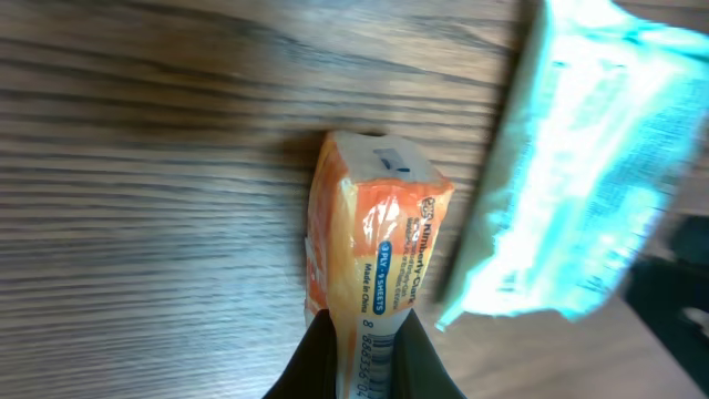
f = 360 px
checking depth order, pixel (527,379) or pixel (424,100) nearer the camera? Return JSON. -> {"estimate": "pixel (424,100)"}
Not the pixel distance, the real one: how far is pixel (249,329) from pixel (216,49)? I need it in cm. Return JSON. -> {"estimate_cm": 10.2}
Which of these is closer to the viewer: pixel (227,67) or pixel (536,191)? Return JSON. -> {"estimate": "pixel (227,67)"}
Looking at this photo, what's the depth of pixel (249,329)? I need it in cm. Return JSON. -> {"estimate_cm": 14.2}
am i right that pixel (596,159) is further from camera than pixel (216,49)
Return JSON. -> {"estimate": true}
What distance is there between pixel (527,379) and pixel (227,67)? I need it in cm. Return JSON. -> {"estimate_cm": 22.9}
